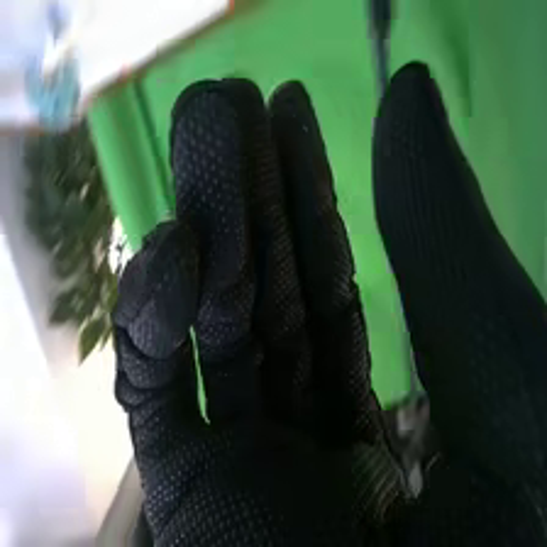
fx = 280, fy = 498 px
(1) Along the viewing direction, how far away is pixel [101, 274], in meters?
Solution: 2.925 meters.
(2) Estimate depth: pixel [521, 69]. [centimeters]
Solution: 118.1 centimeters.
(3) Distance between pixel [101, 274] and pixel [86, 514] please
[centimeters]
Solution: 133.5 centimeters.
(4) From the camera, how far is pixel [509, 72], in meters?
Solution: 1.182 meters.
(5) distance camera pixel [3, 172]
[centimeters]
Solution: 228.4 centimeters.
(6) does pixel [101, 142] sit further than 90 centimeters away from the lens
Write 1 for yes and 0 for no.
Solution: 1
